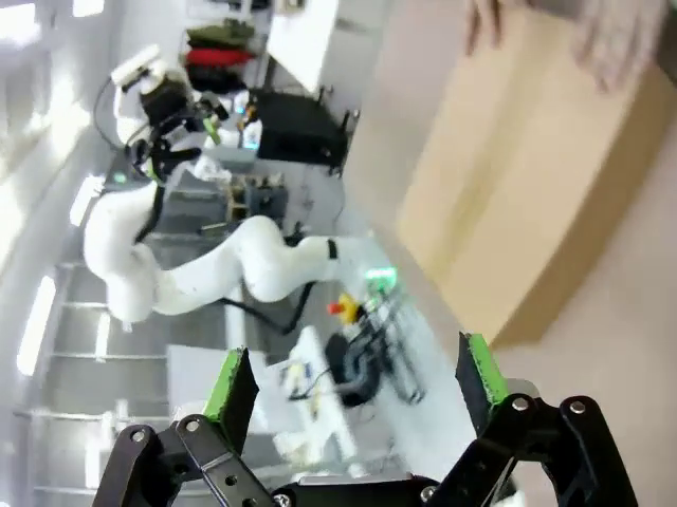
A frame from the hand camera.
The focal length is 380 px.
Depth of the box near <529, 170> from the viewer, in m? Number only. 0.347
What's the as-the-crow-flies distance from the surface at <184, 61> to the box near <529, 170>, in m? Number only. 5.689
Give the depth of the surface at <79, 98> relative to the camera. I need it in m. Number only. 3.291
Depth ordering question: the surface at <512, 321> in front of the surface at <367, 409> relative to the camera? Yes.
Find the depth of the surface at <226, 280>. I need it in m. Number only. 0.889
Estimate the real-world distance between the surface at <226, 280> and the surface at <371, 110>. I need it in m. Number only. 0.526
